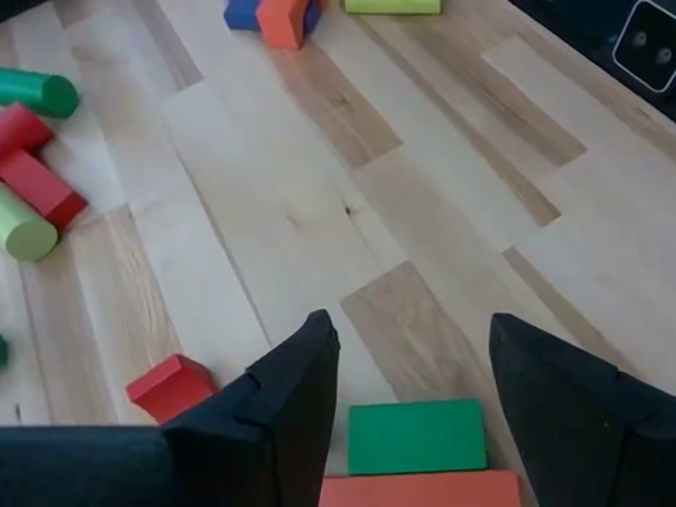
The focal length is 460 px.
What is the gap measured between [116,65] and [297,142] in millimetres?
199

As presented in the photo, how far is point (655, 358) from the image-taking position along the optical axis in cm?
20.5

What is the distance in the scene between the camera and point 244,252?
0.283 m

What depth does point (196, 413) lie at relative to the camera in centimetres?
6.3

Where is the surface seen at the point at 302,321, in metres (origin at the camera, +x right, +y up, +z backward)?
(-0.019, -0.038, -0.253)

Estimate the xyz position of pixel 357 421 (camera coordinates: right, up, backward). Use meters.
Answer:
(0.009, -0.077, -0.208)

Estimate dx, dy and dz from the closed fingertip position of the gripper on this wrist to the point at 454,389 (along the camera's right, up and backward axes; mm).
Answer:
(39, -46, -110)

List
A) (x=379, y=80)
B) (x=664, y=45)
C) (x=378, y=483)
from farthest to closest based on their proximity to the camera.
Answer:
(x=379, y=80) > (x=664, y=45) > (x=378, y=483)

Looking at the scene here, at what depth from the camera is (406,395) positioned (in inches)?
8.76

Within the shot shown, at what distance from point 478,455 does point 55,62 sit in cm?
46.0

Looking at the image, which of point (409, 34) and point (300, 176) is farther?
point (409, 34)

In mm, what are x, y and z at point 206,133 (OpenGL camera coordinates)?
(-95, 87, -339)

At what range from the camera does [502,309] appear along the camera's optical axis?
0.763 ft

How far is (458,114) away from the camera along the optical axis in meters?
0.301

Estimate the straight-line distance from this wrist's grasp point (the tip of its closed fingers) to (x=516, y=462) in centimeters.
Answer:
13.2

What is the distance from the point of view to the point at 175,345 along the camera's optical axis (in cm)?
26.2

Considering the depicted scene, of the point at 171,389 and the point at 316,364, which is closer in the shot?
the point at 316,364

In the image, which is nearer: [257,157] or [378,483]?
[378,483]

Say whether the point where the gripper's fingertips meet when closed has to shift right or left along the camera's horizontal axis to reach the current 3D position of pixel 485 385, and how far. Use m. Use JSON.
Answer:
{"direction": "right", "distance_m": 0.054}

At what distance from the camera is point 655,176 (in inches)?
9.83

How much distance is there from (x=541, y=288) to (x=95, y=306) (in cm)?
26.0

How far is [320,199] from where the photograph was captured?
0.291 m

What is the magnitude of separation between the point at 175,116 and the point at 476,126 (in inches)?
8.78

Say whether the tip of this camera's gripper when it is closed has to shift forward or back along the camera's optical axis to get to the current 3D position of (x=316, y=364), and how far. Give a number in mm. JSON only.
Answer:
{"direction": "back", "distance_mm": 29}

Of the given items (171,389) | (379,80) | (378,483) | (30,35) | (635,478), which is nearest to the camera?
(635,478)

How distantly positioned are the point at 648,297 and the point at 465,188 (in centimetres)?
11.5

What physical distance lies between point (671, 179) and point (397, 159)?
0.160m
